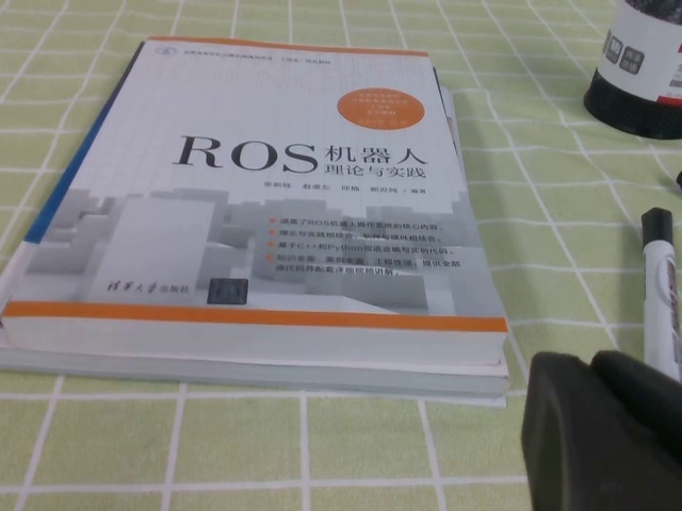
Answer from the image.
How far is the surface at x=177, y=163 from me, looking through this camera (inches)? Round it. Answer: Around 13 inches
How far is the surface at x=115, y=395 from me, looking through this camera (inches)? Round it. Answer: Around 10 inches
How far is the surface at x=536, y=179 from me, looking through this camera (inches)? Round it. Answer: Around 16 inches
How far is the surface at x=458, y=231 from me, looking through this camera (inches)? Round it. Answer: Around 12 inches
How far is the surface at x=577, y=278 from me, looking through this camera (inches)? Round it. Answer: Around 13 inches
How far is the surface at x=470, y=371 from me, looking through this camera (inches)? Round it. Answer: Around 10 inches
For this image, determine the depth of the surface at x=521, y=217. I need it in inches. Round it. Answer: Around 15 inches
